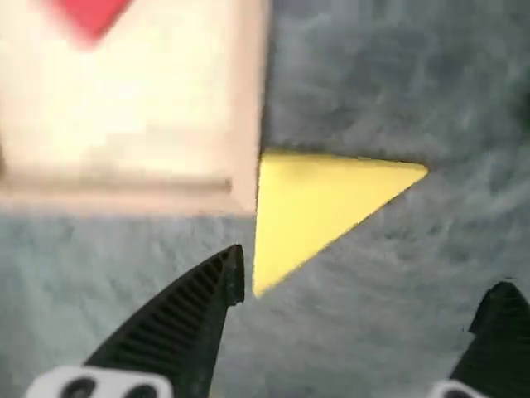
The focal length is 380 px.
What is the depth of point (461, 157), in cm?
15.9
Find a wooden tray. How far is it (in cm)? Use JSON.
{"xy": [135, 122], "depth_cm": 15.6}
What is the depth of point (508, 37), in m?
0.138
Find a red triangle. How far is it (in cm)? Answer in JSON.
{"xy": [94, 16], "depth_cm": 13.8}
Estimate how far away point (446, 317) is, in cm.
19.5
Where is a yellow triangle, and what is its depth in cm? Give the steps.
Location: (313, 196)
Endpoints: (285, 154), (342, 233)
Apparent span = √((342 − 285)² + (233 − 154)²) = 97 px
True span ≈ 4.4 cm
Distance from the camera = focal length × true span / apparent span = 380 × 4.4 / 97 = 17.2 cm
